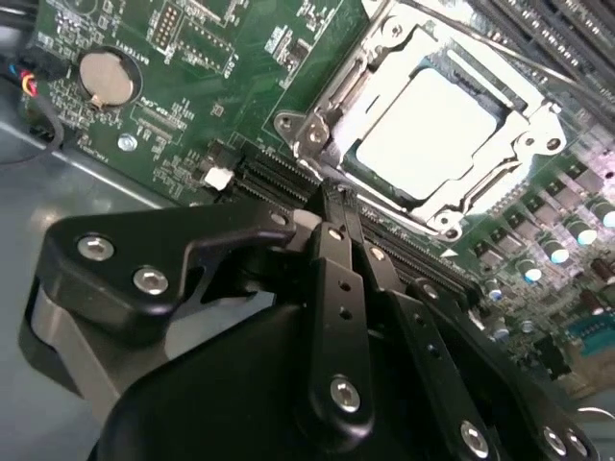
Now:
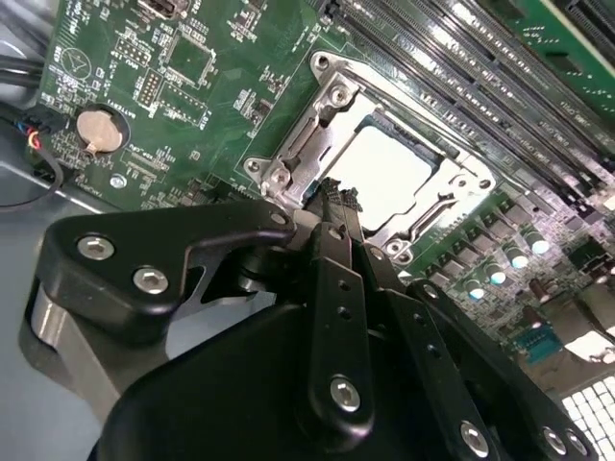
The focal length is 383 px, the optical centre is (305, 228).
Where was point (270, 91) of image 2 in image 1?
[309, 29]
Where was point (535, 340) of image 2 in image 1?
[593, 329]
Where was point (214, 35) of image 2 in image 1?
out of view
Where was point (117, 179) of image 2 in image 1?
[126, 139]
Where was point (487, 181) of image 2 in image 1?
[557, 141]
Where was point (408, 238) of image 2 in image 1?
[460, 209]
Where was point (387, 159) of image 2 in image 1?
[445, 111]
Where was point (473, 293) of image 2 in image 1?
[528, 274]
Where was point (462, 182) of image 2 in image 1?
[529, 141]
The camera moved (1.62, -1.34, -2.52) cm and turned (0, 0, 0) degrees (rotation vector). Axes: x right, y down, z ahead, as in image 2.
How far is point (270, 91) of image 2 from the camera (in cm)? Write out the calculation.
In image 1: (309, 29)
Lens distortion: small
Without the rotation = (309, 29) rotated by (0, 0, 0) degrees = (309, 29)
Parallax in y = 29 − 91 = -62 px
Pixels from centre = 29 − 228 = -199 px
Depth = (focal length × move down − pixels from centre × move ahead) ÷ parallax = (383 × (-1.34) − (-199) × (-2.52)) ÷ (-62) = (-513.22 − 501.48) ÷ (-62) = -1014.7 ÷ (-62) = 16.4 cm
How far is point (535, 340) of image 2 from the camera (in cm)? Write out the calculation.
In image 1: (593, 329)
Lens distortion: small
Without the rotation = (593, 329) rotated by (0, 0, 0) degrees = (593, 329)
Parallax in x = 593 − 535 = 58 px
Pixels from centre = 593 − 305 = 288 px
Depth = (focal length × move right − pixels from centre × move ahead) ÷ parallax = (383 × 1.62 − 288 × (-2.52)) ÷ 58 = (620.46 − (-725.76)) ÷ 58 = 1346.22 ÷ 58 = 23.2 cm
